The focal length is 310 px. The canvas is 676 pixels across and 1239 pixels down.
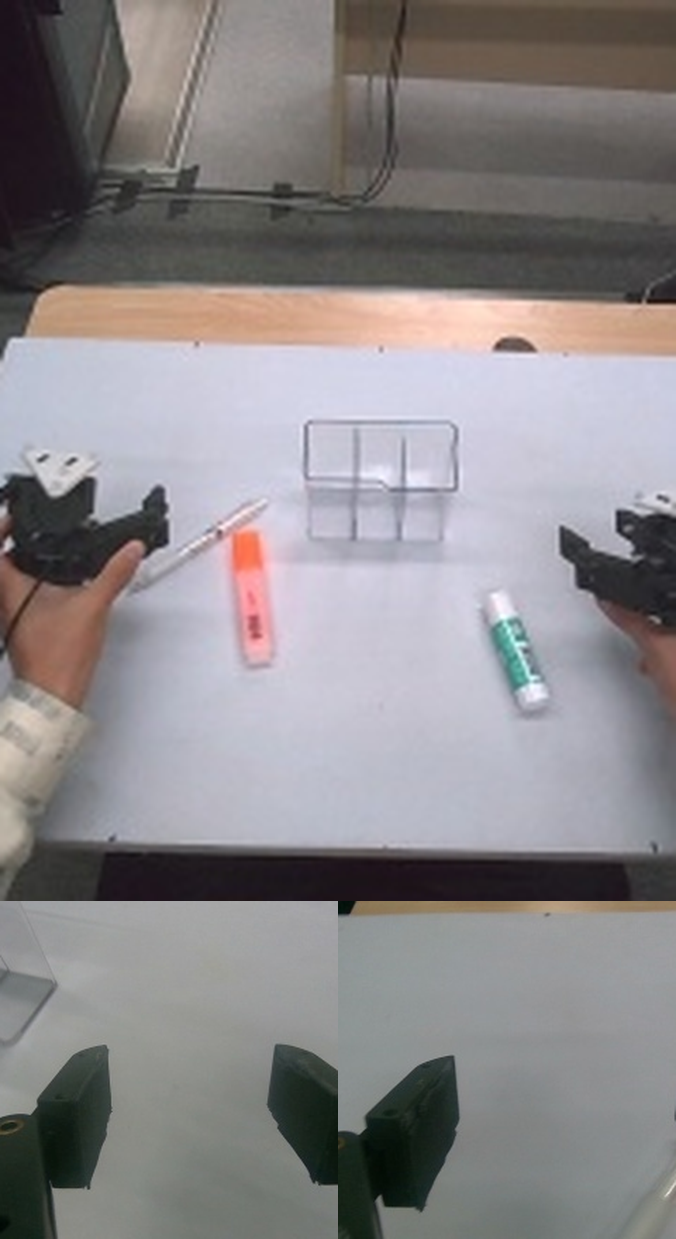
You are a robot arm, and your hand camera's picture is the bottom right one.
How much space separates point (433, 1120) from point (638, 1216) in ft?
0.356

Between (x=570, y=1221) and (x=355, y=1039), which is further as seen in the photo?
(x=355, y=1039)

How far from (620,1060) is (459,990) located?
123mm

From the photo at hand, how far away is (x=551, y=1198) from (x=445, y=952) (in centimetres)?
20.2

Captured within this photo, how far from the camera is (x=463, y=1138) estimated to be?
15.8cm

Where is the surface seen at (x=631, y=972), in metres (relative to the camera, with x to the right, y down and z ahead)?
(0.099, -0.078, 0.234)

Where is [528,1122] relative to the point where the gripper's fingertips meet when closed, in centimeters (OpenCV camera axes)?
(-0.9, 2.2, 5.1)

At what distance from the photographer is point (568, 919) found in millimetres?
280

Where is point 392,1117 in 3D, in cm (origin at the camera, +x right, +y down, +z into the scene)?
(-2.4, 1.0, 6.7)

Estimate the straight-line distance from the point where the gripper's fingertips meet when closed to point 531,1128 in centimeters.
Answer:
5.5

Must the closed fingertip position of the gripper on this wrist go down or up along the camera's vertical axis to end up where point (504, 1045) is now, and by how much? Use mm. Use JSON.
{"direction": "up", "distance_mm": 22}

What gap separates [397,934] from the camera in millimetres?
265

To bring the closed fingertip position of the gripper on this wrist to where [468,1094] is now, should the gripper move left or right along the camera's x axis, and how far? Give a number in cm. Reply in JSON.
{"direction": "left", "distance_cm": 4.2}

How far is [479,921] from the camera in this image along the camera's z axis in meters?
0.278

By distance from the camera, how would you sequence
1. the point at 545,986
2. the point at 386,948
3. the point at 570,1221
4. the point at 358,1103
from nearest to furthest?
1. the point at 570,1221
2. the point at 358,1103
3. the point at 545,986
4. the point at 386,948

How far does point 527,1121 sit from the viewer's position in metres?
0.162

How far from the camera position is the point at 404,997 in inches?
8.64

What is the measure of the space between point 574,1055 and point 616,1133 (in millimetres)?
55

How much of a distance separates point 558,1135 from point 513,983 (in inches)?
4.84

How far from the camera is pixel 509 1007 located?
21.3 centimetres

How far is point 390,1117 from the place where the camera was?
0.067 meters

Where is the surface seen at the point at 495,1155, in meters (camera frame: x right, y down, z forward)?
(-0.005, 0.042, 0.152)

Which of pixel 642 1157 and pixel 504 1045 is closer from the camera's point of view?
pixel 642 1157

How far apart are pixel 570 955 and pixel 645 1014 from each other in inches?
3.25

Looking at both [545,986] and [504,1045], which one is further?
[545,986]

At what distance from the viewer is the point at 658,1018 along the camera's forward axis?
0.204 m

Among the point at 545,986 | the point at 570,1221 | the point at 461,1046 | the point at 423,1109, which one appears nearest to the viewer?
the point at 423,1109
